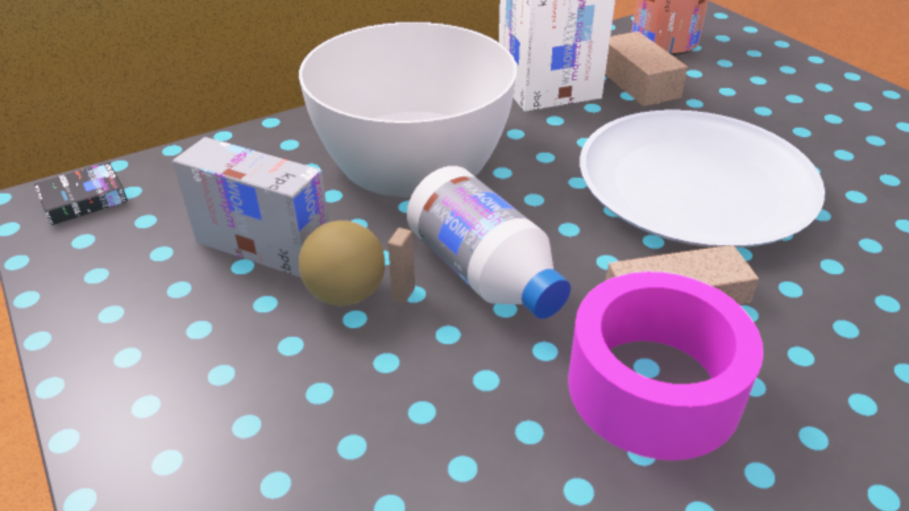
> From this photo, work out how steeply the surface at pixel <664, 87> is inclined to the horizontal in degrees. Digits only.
90
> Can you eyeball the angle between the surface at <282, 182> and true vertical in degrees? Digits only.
90
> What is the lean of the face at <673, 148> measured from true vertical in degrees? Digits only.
89
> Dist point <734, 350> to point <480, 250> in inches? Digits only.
6
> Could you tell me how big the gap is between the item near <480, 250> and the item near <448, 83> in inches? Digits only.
1
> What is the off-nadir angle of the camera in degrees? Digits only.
49
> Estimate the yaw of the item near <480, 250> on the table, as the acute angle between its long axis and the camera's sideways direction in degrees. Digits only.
55
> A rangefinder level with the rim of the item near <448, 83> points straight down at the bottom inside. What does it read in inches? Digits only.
3
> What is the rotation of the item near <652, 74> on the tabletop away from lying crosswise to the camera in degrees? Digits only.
68
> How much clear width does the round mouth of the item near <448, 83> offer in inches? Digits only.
7
